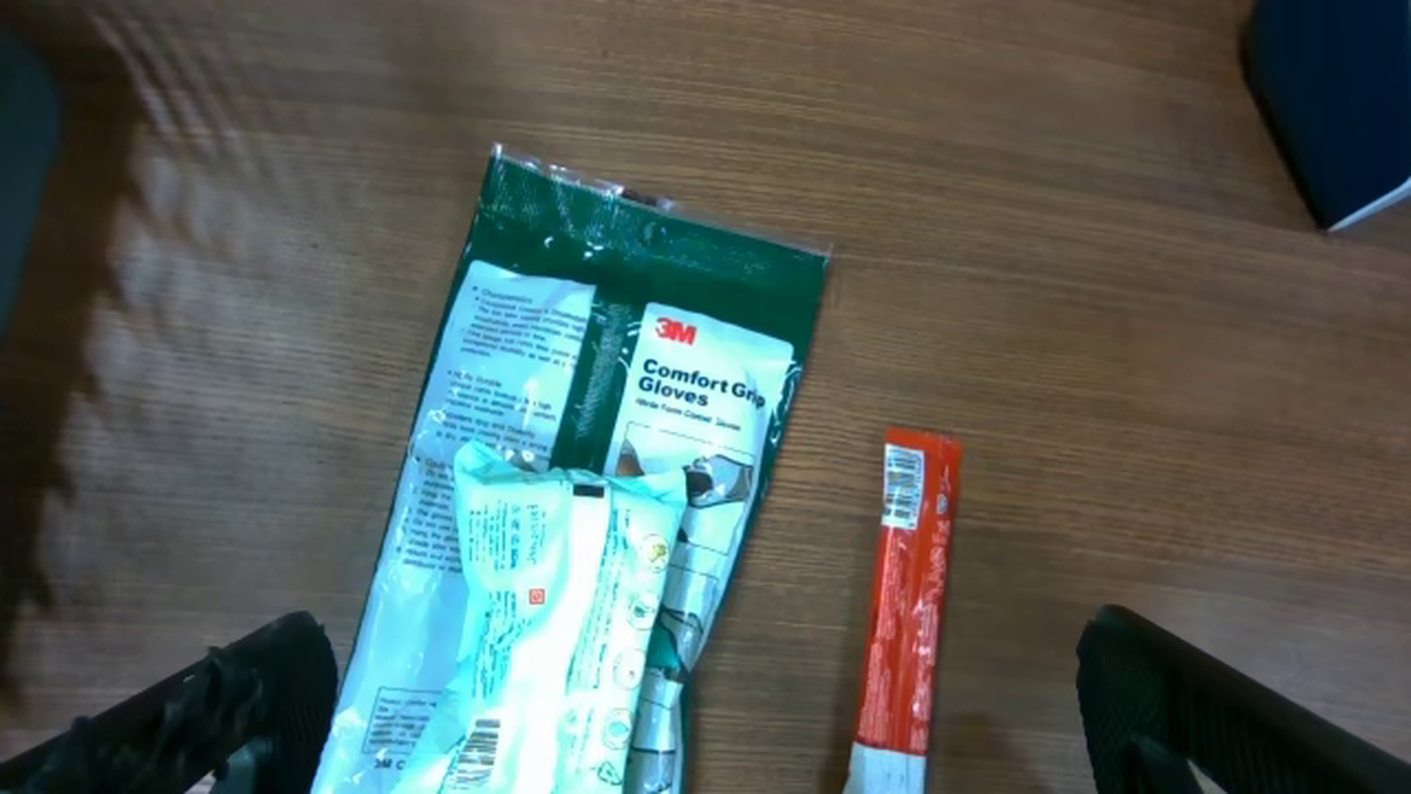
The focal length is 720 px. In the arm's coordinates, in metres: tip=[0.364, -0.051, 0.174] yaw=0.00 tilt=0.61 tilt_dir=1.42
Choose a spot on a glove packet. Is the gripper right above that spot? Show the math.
Glove packet: pixel (640, 420)
Where the gripper would land: (655, 560)
Error right in the picture ≈ -0.007 m
Error up in the picture ≈ 0.050 m
Picture right, in the arm's axes = (cos(yaw), sin(yaw)) = (cos(0.00), sin(0.00)) = (1.000, 0.000)
Picture up, in the arm's axes = (-sin(yaw), cos(yaw)) = (0.000, 1.000)
Move = error right · picture right + error up · picture up = -0.007 · (1.000, 0.000) + 0.050 · (0.000, 1.000) = (-0.007, 0.050) m
Goal = tip + move = (0.364, -0.051) + (-0.007, 0.050) = (0.357, -0.001) m
Length of the move = √((-0.007)² + 0.050²) = 0.050 m
Lined up (within 0.02 m)? 0.050 ≥ 0.02, so no
